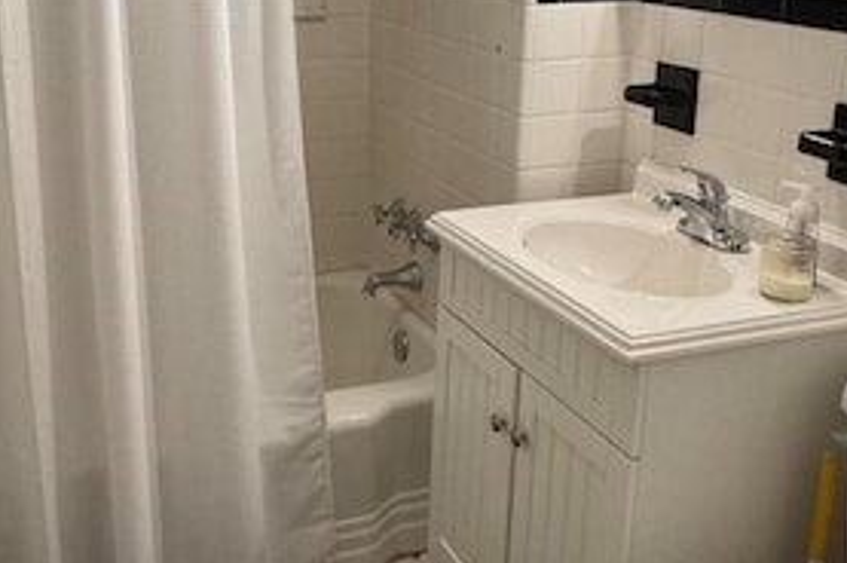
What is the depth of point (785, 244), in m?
1.492
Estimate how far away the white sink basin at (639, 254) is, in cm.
179.8
